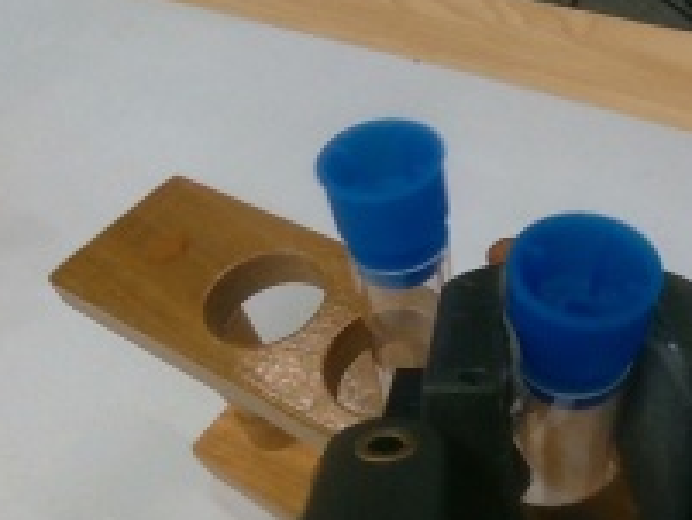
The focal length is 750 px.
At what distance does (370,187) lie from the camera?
9.7 cm

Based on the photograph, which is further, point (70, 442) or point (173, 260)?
point (70, 442)

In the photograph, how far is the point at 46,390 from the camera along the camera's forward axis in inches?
10.27

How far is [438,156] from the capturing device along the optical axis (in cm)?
9.5

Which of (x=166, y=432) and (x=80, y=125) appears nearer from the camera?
(x=166, y=432)

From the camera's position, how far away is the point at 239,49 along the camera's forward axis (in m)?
0.389

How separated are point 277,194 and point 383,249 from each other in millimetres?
207

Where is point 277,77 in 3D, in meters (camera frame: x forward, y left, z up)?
(0.362, 0.030, 0.084)

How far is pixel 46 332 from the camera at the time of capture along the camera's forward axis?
281mm

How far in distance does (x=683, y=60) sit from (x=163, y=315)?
0.942 ft

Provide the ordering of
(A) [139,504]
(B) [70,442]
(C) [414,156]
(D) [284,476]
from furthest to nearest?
(B) [70,442]
(A) [139,504]
(D) [284,476]
(C) [414,156]

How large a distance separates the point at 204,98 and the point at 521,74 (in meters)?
0.148

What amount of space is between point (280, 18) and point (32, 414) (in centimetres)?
27.4

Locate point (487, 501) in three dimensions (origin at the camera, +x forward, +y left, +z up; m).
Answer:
(0.072, -0.014, -0.024)

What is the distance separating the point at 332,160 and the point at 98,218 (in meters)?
0.239

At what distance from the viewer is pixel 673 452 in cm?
7.1

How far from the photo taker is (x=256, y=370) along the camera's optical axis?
131mm

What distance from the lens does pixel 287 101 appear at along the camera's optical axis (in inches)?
13.63

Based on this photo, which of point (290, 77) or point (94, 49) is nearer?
point (290, 77)

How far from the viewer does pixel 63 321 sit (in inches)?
11.12

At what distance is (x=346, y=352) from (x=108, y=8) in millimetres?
379

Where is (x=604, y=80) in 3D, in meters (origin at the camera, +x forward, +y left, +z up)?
(0.336, -0.120, 0.084)

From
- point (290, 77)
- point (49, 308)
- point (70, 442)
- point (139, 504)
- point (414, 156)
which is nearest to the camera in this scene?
point (414, 156)
